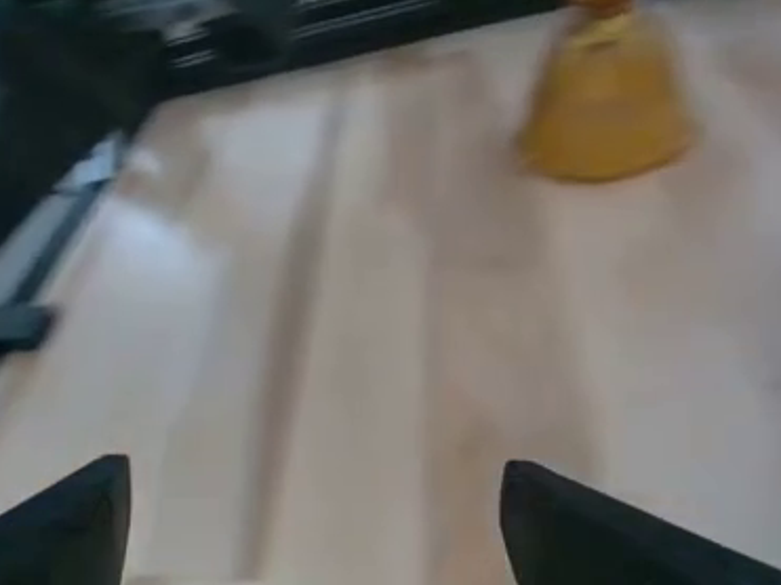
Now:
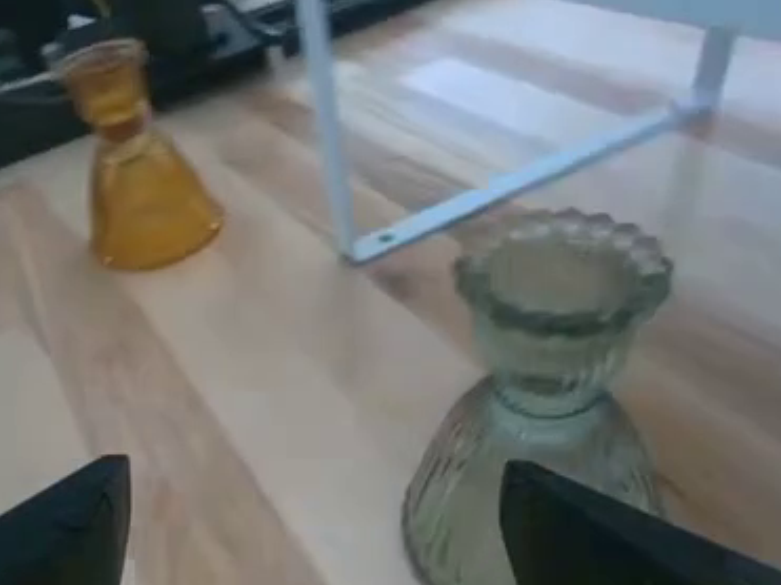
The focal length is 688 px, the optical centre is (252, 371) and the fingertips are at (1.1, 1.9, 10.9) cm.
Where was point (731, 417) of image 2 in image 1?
out of view
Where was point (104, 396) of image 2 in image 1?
[464, 314]
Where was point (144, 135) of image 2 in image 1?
[629, 17]
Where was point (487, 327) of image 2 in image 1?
out of view
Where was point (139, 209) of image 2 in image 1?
[590, 106]
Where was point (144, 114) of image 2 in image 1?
out of view
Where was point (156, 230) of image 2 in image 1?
[601, 136]
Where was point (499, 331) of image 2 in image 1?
out of view
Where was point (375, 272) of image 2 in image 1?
out of view
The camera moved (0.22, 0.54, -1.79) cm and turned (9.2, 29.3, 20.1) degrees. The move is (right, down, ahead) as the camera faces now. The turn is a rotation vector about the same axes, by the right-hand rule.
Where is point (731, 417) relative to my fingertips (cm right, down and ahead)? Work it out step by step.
In image 1: out of view, so can't triangulate
Depth ≈ 20.4 cm
Right of the camera ≈ 14.4 cm
Down from the camera ≈ 1.4 cm
Offset = (right, down, depth) − fingertips = (14.4, 1.4, 20.4) − (1.1, 1.9, 10.9) = (13.3, -0.5, 9.5) cm
Is that point where the fingertips would close? no
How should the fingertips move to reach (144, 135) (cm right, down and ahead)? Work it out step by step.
In image 1: (629, 17)
Lens distortion: small
Corrected for the turn = (629, 17) rotated by (-9.2, -29.3, -20.1) degrees = (139, 137)
Parallax in x = 139 − 144 = -5 px, too small to triangulate
Depth ≈ 32.1 cm
Right of the camera = (x − centre x) × depth ÷ focal length = (144 − 252) × 32.1 ÷ 688 = -5.0 cm
Down from the camera = (y − centre y) × depth ÷ focal length = (135 − 371) × 32.1 ÷ 688 = -11.0 cm
Offset = (right, down, depth) − fingertips = (-5.0, -11.0, 32.1) − (1.1, 1.9, 10.9) = (-6.1, -12.9, 21.2) cm
Is that point where the fingertips would close? no
